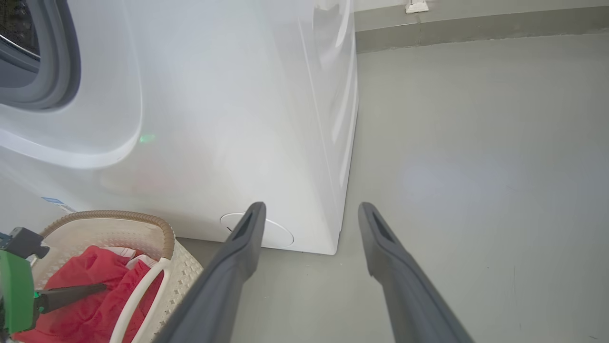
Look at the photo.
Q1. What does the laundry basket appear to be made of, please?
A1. The basket appears to be made of plastic.

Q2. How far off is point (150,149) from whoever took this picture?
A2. 8.1 in

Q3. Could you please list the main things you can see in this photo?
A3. I can see a white front-loading laundry machine, a light-coloured basket holding red and white fabric, a grey floor, dark gripper fingers, and part of a green and black device.

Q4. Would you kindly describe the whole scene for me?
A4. The view looks down past two dark gripper fingers at a smooth grey floor beside a white front-loading laundry machine. A basket with red and white fabric sits in front of the machine, and part of a green and black device reaches over it. The right side of the floor is clear.

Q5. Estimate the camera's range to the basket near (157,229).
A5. 11.8 in

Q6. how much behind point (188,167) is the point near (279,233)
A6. 2.9 in

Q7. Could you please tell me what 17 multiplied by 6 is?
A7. It is 102.

